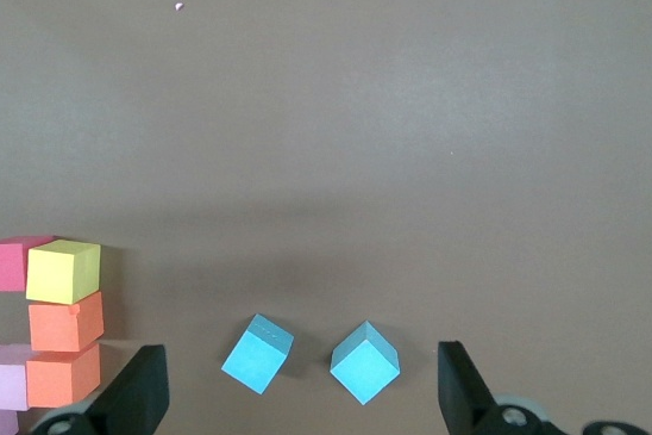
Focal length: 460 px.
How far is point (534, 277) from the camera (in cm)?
58.4
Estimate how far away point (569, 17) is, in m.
0.56
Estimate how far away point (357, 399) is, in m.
0.61
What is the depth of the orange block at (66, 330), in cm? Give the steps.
Real size ≈ 5.8 cm
Edges: (65, 305), (68, 350)
Apparent size = sqrt((68 - 65)^2 + (350 - 305)^2) = 45 px
Depth = focal length * real size / apparent size = 460 * 5.8 / 45 = 59.3 cm
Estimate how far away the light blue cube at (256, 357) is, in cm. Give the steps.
Real size ≈ 8.0 cm
Edges: (241, 381), (278, 325)
Apparent size = sqrt((278 - 241)^2 + (381 - 325)^2) = 67 px
Depth = focal length * real size / apparent size = 460 * 8.0 / 67 = 54.9 cm
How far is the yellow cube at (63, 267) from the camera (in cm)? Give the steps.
Real size ≈ 8.0 cm
Edges: (61, 302), (65, 240)
Apparent size = sqrt((65 - 61)^2 + (302 - 240)^2) = 62 px
Depth = focal length * real size / apparent size = 460 * 8.0 / 62 = 59.4 cm
